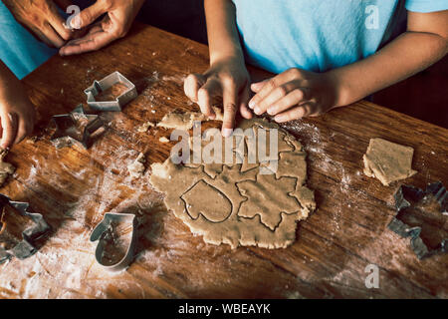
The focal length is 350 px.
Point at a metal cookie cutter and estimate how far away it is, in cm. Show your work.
Position in the image: (111, 238)
Edge pixels: (111, 270), (116, 213)
Span in pixels = √((116 - 111)² + (270 - 213)²) = 57 px
Actual span ≈ 6.5 cm
Depth = focal length × actual span / span in pixels = 350 × 6.5 / 57 = 39.9 cm
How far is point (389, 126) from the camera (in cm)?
45.5
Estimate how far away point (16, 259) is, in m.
0.395
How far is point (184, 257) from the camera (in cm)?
38.4
